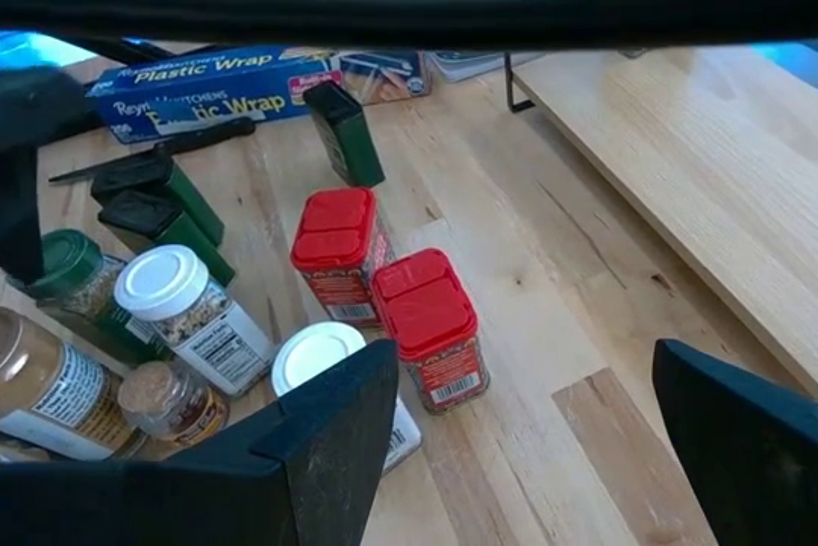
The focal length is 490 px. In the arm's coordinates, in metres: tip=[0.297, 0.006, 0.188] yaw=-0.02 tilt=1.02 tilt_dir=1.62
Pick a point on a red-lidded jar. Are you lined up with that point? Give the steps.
Red-lidded jar: pixel (427, 311)
Where the gripper would land, going straight down: (543, 535)
Offset right in the picture ≈ -0.054 m
Offset up in the picture ≈ 0.094 m
Picture right, in the arm's axes = (cos(yaw), sin(yaw)) = (cos(-0.02), sin(-0.02)) = (1.000, -0.020)
Picture up, in the arm's axes = (-sin(yaw), cos(yaw)) = (0.020, 1.000)
Move = offset right · picture right + offset up · picture up = -0.054 · (1.000, -0.020) + 0.094 · (0.020, 1.000) = (-0.052, 0.095) m
New position = tip + move = (0.297, 0.006) + (-0.052, 0.095) = (0.245, 0.101) m
Distance to move = √((-0.052)² + 0.095²) = 0.108 m
Lined up (within 0.02 m)? 0.108 ≥ 0.02, so no
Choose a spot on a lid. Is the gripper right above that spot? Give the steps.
Lid: pixel (161, 282)
Where the gripper would land, going straight down: (543, 535)
Offset right in the picture ≈ -0.195 m
Offset up in the picture ≈ 0.104 m
Picture right, in the arm's axes = (cos(yaw), sin(yaw)) = (cos(-0.02), sin(-0.02)) = (1.000, -0.020)
Picture up, in the arm's axes = (-sin(yaw), cos(yaw)) = (0.020, 1.000)
Move = offset right · picture right + offset up · picture up = -0.195 · (1.000, -0.020) + 0.104 · (0.020, 1.000) = (-0.193, 0.108) m
New position = tip + move = (0.297, 0.006) + (-0.193, 0.108) = (0.104, 0.114) m
Distance to move = √((-0.193)² + 0.108²) = 0.221 m
Lined up (within 0.02 m)? 0.221 ≥ 0.02, so no
